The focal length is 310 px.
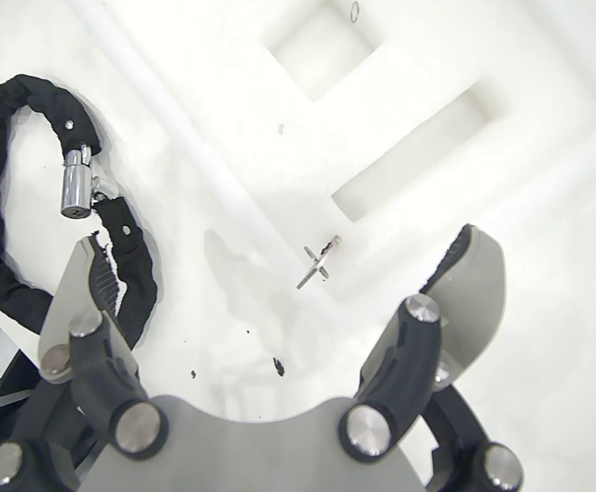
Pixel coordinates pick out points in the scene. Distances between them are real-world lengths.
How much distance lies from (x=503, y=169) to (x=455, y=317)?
120mm

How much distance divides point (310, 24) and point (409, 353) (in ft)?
0.56

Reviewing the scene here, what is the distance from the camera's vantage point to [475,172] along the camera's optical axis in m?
0.17

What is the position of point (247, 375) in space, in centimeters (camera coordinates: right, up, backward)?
(-4.3, -10.4, -24.7)

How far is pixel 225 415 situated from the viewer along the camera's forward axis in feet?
0.84

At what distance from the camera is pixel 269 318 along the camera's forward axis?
0.770 feet

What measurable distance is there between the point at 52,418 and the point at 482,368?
24.7 cm

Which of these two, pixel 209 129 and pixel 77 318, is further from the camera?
pixel 209 129

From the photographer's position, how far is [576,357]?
215 millimetres

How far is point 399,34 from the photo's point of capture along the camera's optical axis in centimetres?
15.7

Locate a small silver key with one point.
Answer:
[319,264]

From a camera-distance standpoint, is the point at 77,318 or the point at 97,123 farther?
the point at 97,123

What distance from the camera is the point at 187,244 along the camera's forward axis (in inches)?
8.99

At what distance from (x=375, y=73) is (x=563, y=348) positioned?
218 mm

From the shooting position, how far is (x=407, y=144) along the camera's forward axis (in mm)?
169

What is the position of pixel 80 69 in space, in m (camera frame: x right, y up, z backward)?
(-0.171, 0.138, -0.207)

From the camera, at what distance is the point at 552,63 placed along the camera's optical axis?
0.498 feet
